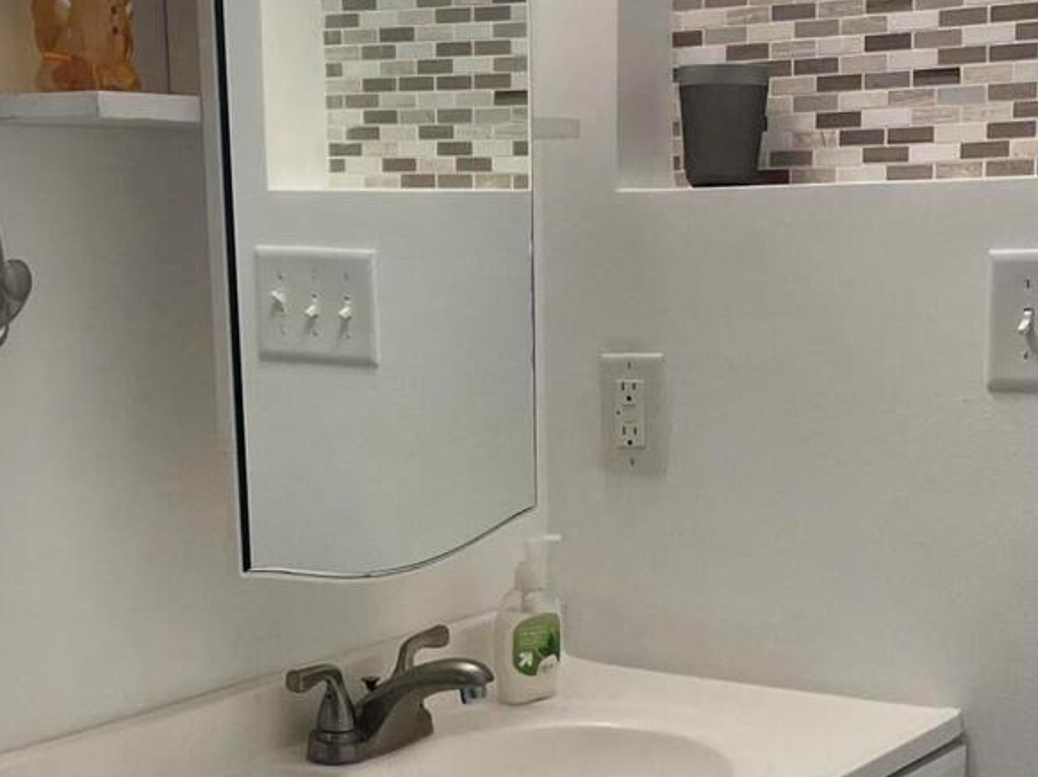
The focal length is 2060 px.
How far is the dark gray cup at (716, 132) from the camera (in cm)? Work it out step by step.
Endpoints: (721, 62), (721, 187)
Physical size ≈ 12.1 cm
Size in the image = 187 - 62 = 125 px
Depth = focal length × physical size / size in the image = 2060 × 12.1 / 125 = 199.4 cm
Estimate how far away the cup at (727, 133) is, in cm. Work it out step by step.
Endpoints: (721, 62), (721, 188)
Physical size ≈ 12.1 cm
Size in the image = 188 - 62 = 126 px
Depth = focal length × physical size / size in the image = 2060 × 12.1 / 126 = 197.8 cm
